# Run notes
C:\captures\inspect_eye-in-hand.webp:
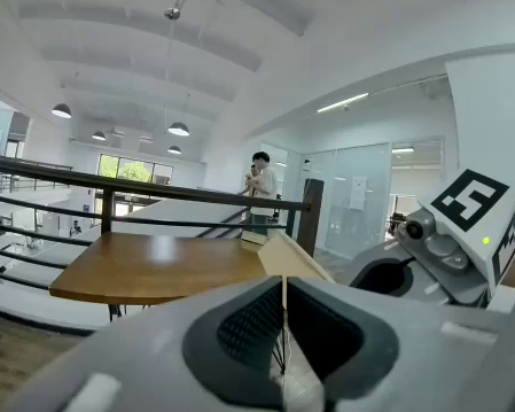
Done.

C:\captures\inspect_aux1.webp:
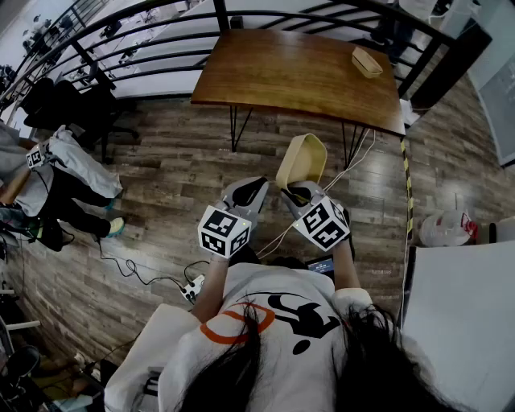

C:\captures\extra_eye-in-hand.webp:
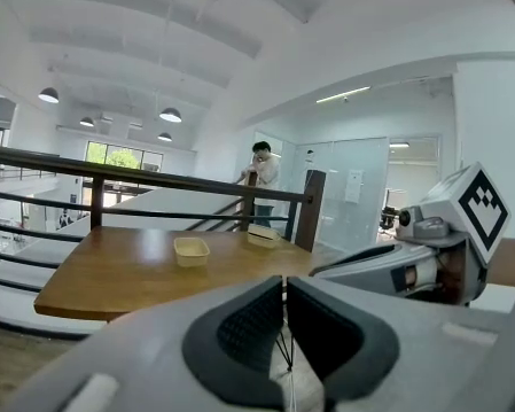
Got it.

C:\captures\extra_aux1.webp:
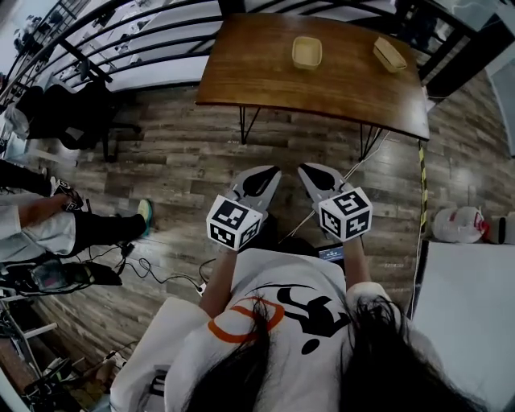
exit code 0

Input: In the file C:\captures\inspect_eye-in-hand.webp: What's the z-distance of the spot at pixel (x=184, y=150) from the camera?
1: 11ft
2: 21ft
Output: 2
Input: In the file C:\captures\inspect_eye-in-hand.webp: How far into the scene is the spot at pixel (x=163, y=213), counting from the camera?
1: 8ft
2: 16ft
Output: 1
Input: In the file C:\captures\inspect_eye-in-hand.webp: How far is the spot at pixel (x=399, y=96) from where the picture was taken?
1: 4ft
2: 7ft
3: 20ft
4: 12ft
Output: 2
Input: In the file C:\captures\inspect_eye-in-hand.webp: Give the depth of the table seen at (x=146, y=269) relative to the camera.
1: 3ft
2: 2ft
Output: 2
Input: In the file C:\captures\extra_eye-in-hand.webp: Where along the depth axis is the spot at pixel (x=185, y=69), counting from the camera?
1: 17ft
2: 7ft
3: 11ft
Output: 3
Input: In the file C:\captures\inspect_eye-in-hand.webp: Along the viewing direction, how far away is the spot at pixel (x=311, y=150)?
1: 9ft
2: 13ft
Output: 2
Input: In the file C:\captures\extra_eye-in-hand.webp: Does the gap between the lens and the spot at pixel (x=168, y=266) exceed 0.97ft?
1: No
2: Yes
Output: 2
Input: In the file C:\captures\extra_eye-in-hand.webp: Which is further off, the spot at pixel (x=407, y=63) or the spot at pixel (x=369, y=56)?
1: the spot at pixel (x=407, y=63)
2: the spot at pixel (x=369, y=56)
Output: 2
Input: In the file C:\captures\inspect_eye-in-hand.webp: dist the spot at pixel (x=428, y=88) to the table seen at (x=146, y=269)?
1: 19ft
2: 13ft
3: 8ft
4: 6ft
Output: 2
